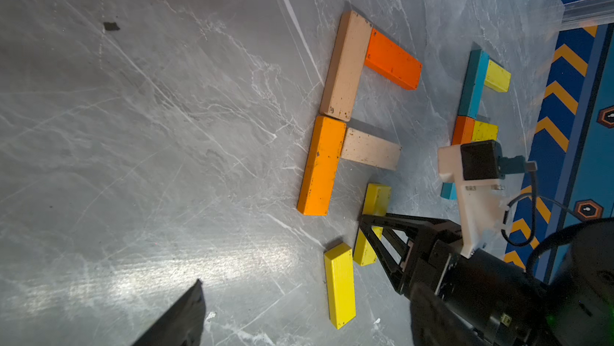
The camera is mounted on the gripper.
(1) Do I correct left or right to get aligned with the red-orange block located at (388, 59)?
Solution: For the red-orange block located at (388, 59), it's right.
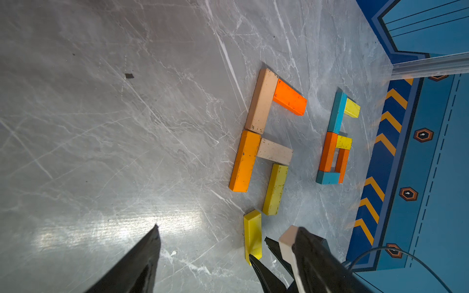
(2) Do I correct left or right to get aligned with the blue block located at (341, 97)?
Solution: For the blue block located at (341, 97), it's right.
